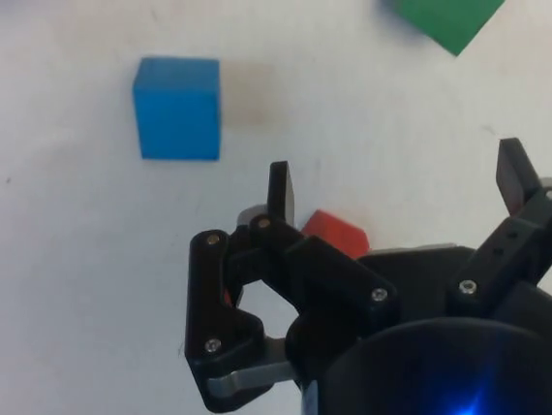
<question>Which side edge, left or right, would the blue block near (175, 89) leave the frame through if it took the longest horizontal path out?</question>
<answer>right</answer>
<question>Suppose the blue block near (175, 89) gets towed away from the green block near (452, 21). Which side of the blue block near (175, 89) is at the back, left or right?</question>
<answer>right</answer>
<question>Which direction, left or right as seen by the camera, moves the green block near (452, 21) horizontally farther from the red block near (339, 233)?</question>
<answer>right</answer>
